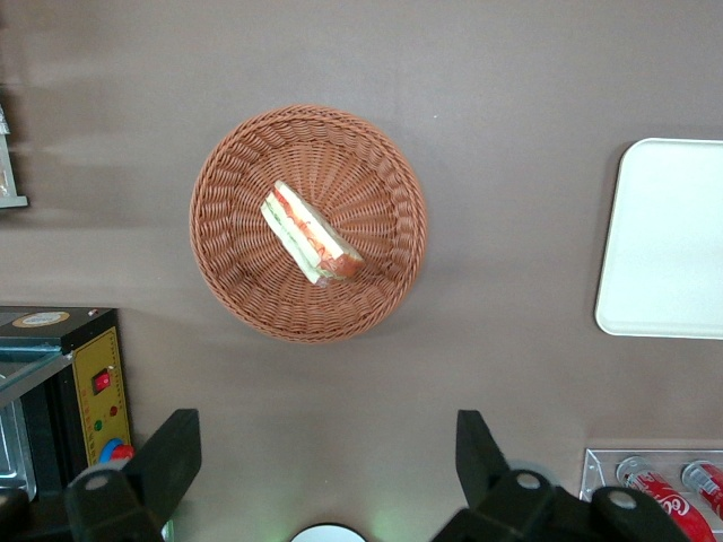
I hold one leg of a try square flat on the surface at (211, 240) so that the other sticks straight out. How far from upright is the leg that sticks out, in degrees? 59
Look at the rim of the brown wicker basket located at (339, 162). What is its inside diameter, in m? 0.275
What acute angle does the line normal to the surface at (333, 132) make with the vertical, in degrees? 65
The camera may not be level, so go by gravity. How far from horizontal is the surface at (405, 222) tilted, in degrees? 61
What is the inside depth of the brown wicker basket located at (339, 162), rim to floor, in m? 0.042
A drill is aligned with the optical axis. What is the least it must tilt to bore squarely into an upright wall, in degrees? 77
